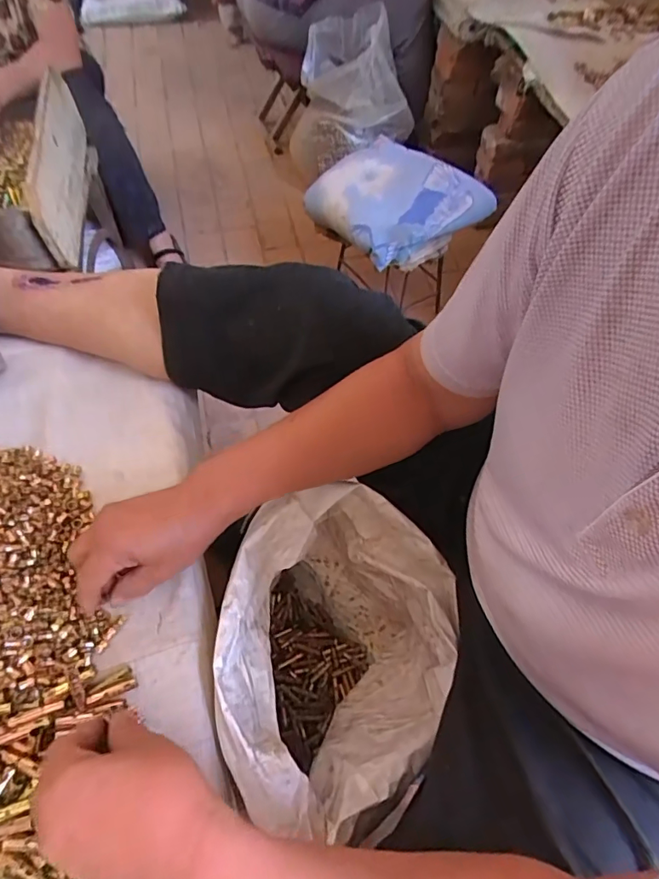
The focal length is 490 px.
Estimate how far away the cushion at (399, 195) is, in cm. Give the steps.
Edge pixels: (304, 200), (496, 207)
Real size ≈ 51.6 cm
Size in pixels = √((496 - 304)² + (207 - 200)²) = 192 px
Depth = focal length · real size / size in pixels = 490 · 51.6 / 192 = 131.7 cm
